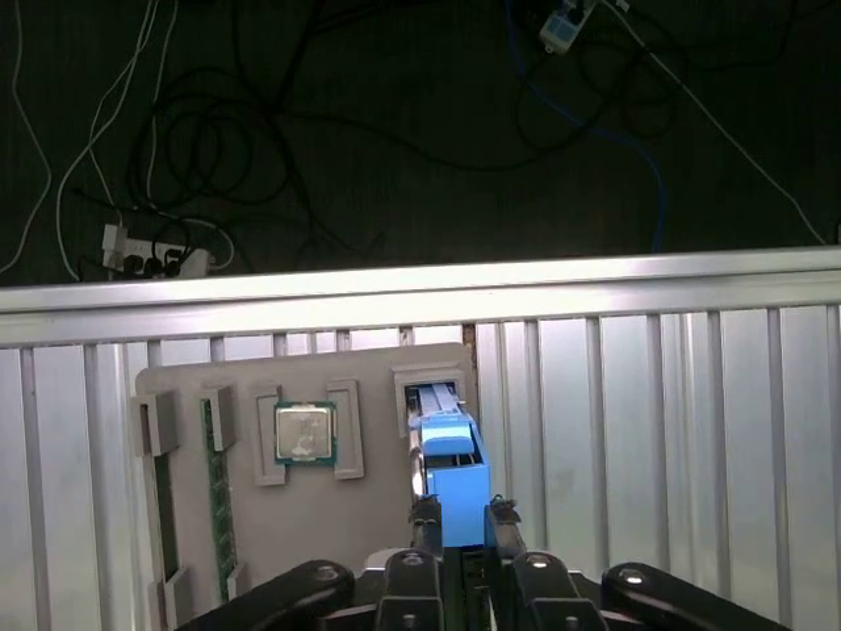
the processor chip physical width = 35 millimetres
